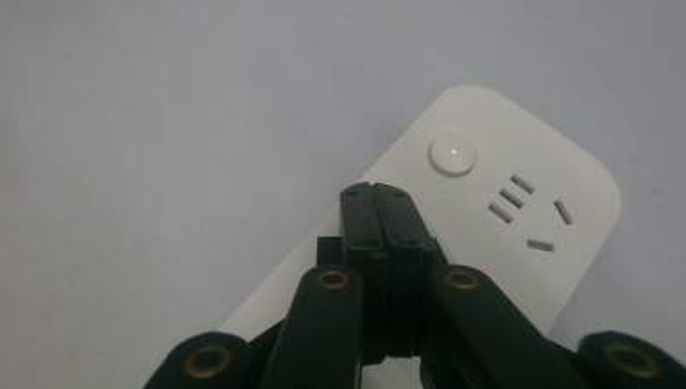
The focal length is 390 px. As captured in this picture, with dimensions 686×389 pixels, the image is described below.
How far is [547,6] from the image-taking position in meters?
0.197

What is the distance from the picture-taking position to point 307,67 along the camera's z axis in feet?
0.572

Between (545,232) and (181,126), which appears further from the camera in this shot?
(181,126)

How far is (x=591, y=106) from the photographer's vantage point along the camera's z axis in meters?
0.175

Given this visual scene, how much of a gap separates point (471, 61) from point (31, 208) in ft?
0.634

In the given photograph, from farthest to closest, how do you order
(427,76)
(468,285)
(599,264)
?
(427,76) > (599,264) > (468,285)

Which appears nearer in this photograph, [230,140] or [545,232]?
[545,232]

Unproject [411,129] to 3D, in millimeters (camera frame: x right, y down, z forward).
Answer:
(22, -21, 128)

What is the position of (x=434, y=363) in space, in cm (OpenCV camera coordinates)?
(1.6, 2.9, 6.9)

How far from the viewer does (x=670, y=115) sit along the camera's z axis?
0.577 feet

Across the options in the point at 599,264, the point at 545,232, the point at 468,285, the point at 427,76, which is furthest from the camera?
the point at 427,76

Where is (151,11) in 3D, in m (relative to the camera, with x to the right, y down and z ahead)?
(-0.092, -0.088, 0.181)

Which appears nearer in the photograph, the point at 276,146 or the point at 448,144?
the point at 448,144

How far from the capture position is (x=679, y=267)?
0.149 m

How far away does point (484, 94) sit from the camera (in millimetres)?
135

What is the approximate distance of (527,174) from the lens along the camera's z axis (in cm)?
12.4

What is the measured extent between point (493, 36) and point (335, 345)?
0.180m

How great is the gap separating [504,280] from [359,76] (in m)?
0.107

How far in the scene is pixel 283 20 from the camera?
0.603 feet

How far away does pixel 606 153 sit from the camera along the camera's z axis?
0.166 m

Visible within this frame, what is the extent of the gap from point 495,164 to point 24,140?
0.180 m

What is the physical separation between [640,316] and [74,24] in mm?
264

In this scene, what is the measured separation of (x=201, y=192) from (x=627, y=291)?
0.162 m
